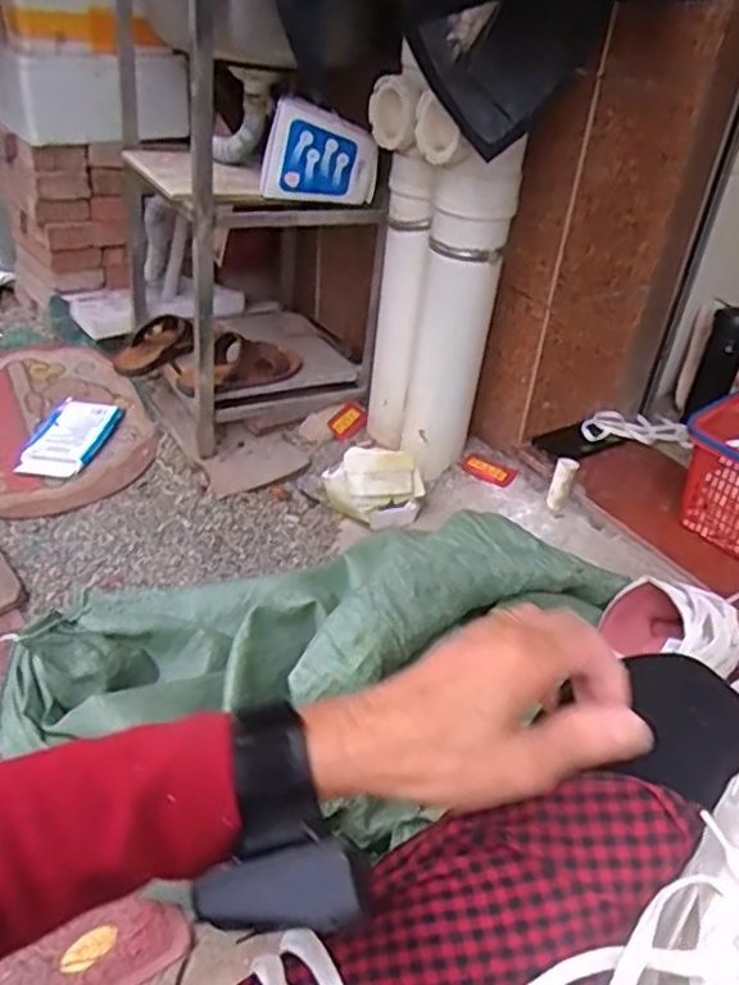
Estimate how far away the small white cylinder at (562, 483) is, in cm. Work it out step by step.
Edge pixels: (570, 458), (551, 512)
Physical size ≈ 8.9 cm
Apparent size = √((570 - 551)² + (512 - 458)²) = 57 px
Focal length ≈ 770 px
Distance from the camera = focal length × physical size / apparent size = 770 × 8.9 / 57 = 120.2 cm
